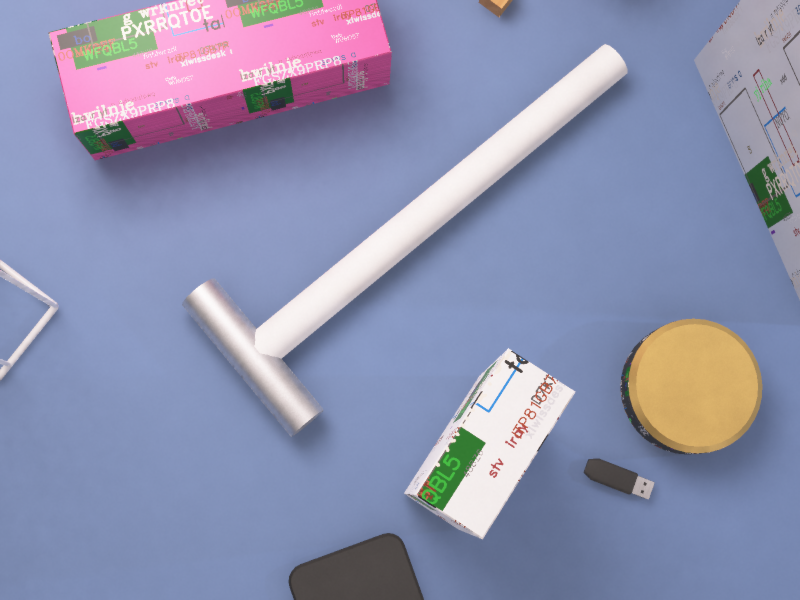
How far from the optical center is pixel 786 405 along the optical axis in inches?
34.65

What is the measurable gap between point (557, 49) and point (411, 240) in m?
0.17

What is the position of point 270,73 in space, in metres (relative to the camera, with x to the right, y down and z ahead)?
(-0.080, -0.140, 0.831)

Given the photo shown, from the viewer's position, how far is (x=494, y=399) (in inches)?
27.59

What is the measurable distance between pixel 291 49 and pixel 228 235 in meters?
0.13

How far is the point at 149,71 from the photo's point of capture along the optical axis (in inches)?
32.63

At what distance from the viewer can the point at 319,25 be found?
836 millimetres

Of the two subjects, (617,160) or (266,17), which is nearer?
(266,17)

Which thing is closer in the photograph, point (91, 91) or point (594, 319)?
point (91, 91)

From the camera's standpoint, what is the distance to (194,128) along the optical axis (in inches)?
34.60

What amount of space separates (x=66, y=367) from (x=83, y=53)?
201 mm

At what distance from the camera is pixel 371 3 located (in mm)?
839

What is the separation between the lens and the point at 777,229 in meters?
0.88

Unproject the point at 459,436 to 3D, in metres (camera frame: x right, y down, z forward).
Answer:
(0.031, 0.071, 0.697)

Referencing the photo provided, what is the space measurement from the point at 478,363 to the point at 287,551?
172mm

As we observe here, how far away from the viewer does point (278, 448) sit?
866mm

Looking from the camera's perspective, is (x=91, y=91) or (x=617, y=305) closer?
(x=91, y=91)
